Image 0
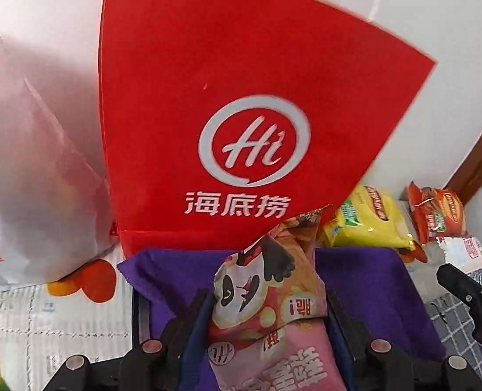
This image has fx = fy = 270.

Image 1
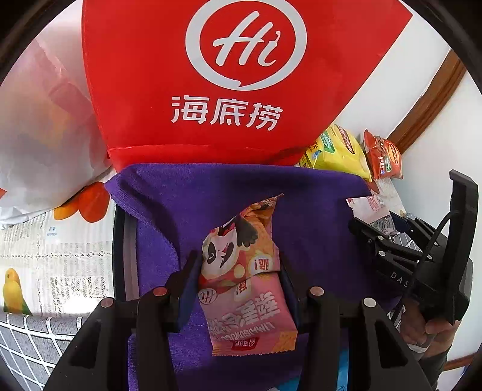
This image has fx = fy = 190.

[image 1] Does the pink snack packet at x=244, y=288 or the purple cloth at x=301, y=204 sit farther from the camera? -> The purple cloth is further.
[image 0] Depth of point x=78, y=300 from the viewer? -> I'd say 224 mm.
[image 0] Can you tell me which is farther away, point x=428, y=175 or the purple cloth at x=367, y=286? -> Looks like point x=428, y=175.
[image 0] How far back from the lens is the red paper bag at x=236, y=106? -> Around 174 mm.
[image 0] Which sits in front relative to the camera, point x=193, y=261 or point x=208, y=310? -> Point x=208, y=310 is the nearer one.
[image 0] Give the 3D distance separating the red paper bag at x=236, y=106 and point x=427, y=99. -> Best guess: 374 mm.
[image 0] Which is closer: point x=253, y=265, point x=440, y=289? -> That would be point x=253, y=265.
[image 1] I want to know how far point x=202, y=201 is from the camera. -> Estimated at 186 mm.
